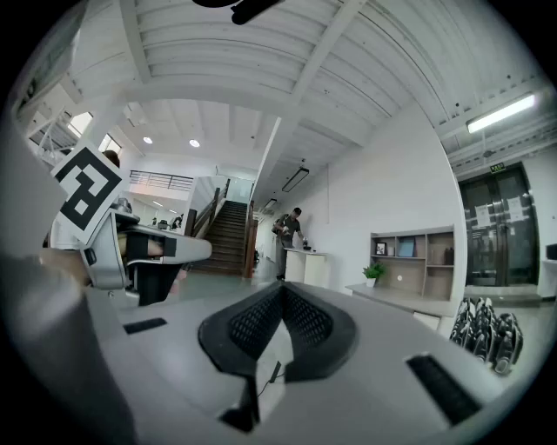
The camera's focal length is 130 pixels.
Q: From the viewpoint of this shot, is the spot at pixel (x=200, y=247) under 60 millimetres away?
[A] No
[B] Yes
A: A
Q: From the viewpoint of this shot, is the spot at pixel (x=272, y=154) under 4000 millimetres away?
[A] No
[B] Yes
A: B
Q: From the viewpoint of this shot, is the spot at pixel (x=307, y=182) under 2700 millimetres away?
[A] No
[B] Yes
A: A
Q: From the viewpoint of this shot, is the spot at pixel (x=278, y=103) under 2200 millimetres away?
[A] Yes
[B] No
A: A
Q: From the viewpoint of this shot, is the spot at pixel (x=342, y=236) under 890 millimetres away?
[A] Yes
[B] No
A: B
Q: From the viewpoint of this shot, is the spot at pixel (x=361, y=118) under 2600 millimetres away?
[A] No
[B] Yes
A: B
